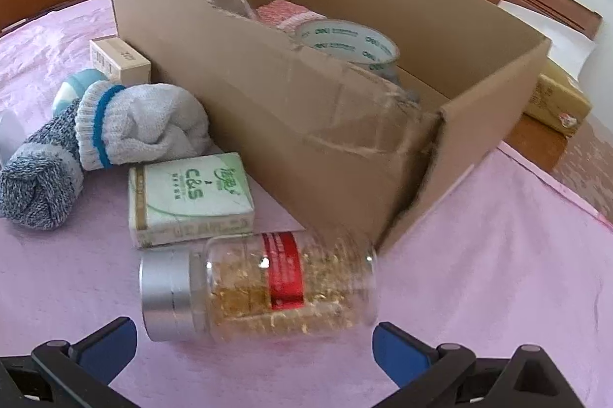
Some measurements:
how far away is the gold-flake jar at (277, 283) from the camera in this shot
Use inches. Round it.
5 inches

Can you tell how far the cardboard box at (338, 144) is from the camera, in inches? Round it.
5 inches

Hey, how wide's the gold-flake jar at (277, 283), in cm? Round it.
4 centimetres

